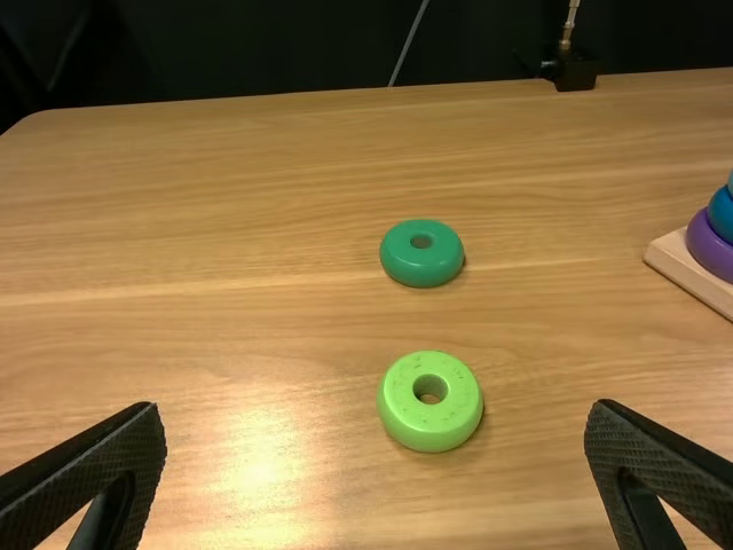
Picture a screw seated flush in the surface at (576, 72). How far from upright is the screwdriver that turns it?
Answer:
about 82°
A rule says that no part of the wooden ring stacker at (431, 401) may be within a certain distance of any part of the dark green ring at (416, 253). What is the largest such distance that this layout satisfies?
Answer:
about 0.067 meters
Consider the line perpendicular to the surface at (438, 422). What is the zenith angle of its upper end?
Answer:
about 4°
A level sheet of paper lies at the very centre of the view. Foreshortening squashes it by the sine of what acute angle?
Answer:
about 42°
